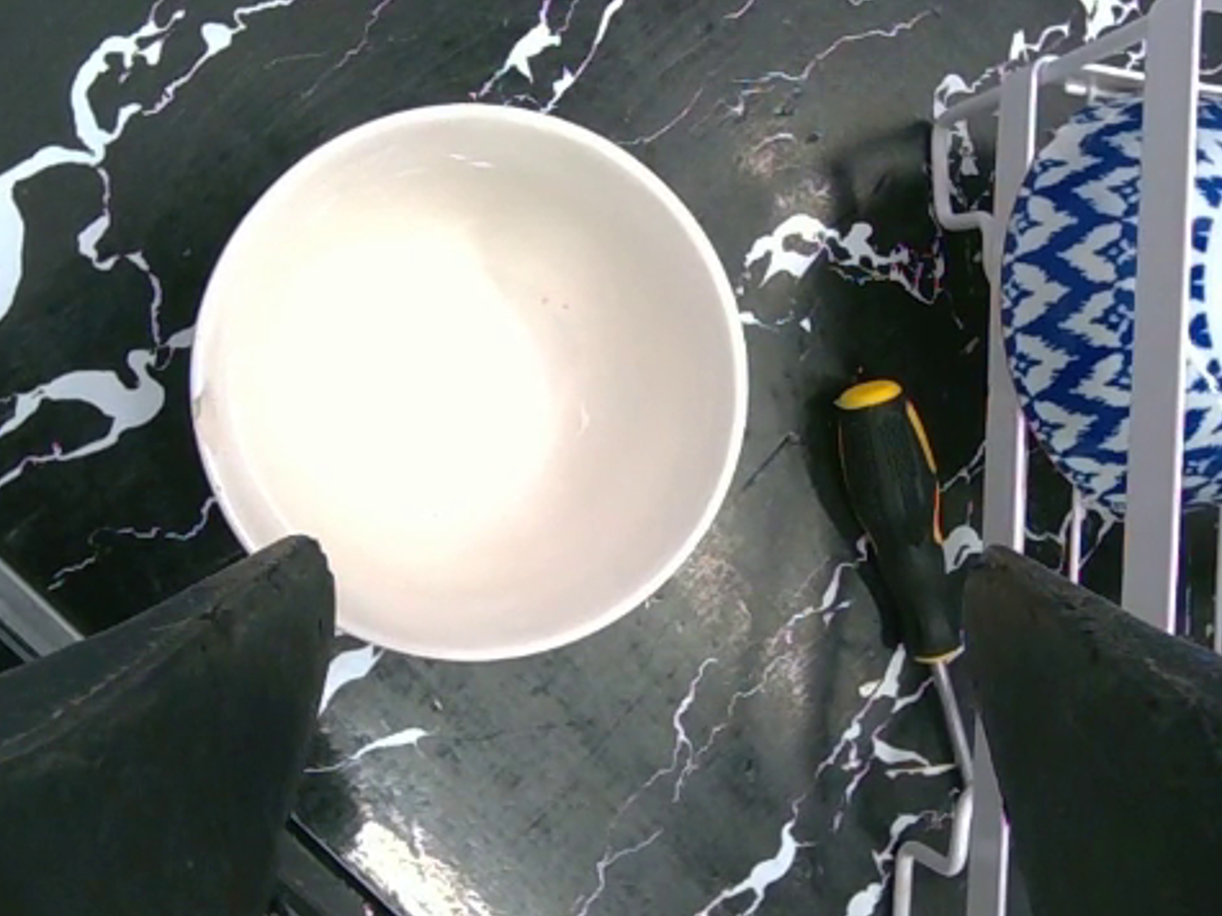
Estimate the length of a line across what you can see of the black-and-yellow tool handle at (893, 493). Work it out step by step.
Actual size ≈ 8.5 cm
Edge pixels: (871, 381), (927, 661)
Size in pixels = sqrt((927 - 871)^2 + (661 - 381)^2) = 286 px
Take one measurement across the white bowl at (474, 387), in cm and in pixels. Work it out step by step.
Actual size ≈ 11.4 cm
Edge pixels: (263, 199), (680, 559)
Size in pixels = sqrt((680 - 263)^2 + (559 - 199)^2) = 551 px
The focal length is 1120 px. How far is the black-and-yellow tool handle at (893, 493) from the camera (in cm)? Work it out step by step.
Depth = focal length * actual size / size in pixels = 1120 * 8.5 / 286 = 33.3 cm
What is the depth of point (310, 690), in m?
0.143
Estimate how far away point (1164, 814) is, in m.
0.091
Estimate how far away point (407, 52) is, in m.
0.288
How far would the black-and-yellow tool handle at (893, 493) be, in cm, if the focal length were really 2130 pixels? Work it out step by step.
Depth = focal length * actual size / size in pixels = 2130 * 8.5 / 286 = 63.3 cm
